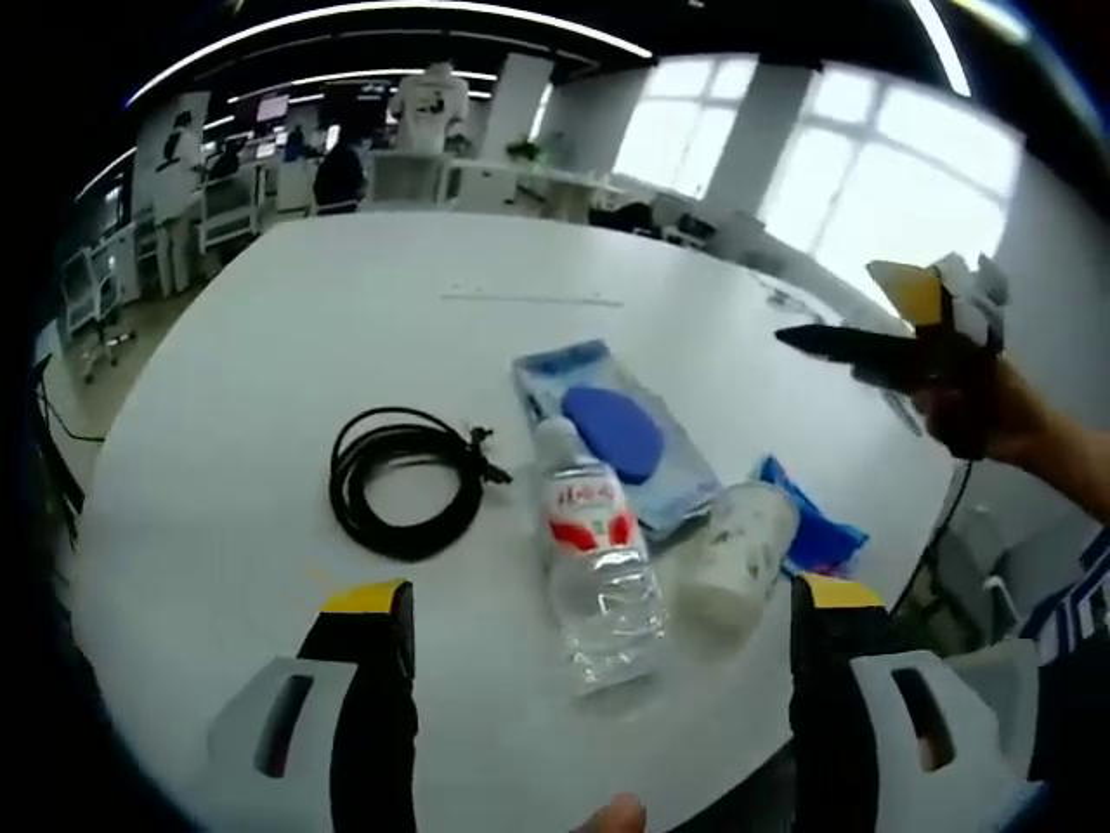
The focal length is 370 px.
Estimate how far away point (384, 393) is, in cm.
28.6
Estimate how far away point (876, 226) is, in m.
1.553
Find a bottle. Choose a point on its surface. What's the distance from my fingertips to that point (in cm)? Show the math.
Where the fingertips would meet: at (585, 570), depth: about 12.4 cm
Bottle: at (602, 585), depth: about 16.8 cm
Ahead = object depth - fingertip depth = 16.8 - 12.4 = 4.4 cm
Right of the fingertips: about 0.7 cm
Down from the fingertips: about 2.6 cm
Total distance = sqrt(ahead^2 + right^2 + down^2) = sqrt(4.4^2 + 0.7^2 + 2.6^2) = 5.2 cm
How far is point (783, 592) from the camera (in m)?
0.247
